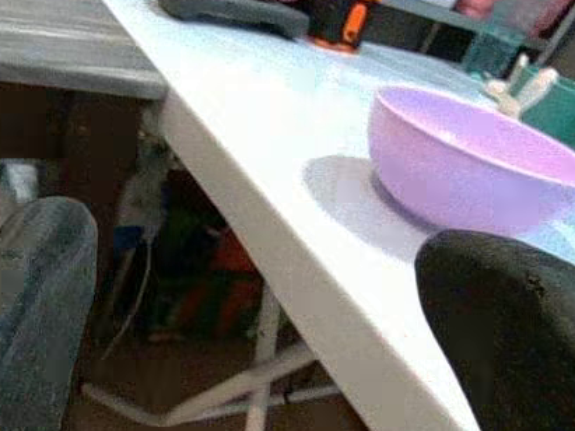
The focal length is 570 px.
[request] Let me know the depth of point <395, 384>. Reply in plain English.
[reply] Somewhere near 25.6 cm.
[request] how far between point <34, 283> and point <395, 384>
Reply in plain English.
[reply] Somewhere around 21.4 cm.
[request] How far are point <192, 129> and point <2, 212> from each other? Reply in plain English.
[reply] 58.8 cm
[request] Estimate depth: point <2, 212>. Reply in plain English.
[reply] 86.2 cm or so.
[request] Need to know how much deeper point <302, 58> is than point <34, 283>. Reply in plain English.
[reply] I'd say 62.1 cm.
